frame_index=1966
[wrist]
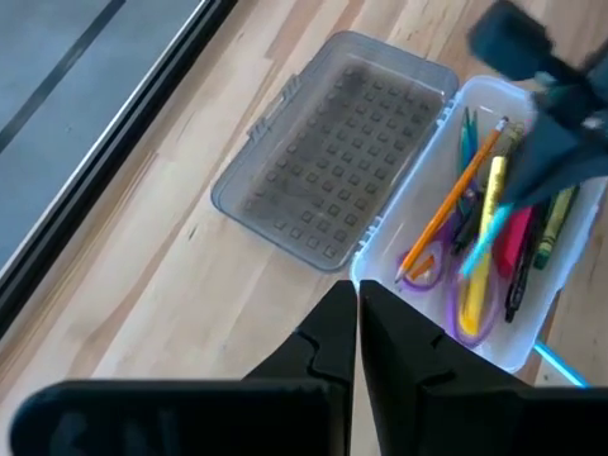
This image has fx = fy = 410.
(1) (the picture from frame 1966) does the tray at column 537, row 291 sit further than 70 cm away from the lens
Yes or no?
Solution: No
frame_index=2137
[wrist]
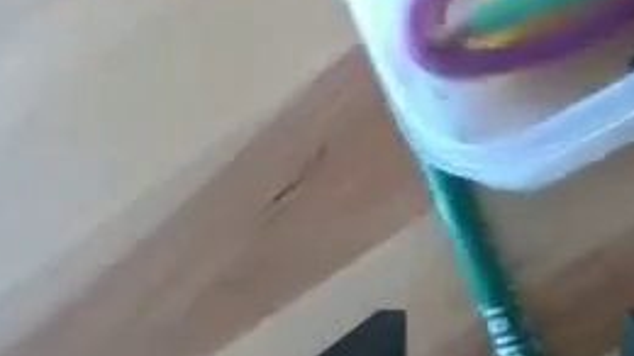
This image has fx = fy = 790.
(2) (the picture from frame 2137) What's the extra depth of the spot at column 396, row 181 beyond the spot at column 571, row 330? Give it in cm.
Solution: Roughly 2.5 cm
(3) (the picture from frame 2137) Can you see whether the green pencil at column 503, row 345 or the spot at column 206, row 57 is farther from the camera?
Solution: The spot at column 206, row 57
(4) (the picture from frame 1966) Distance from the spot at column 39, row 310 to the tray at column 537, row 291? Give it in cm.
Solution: Roughly 41.9 cm
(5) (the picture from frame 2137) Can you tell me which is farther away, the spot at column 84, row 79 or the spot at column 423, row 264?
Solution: The spot at column 84, row 79
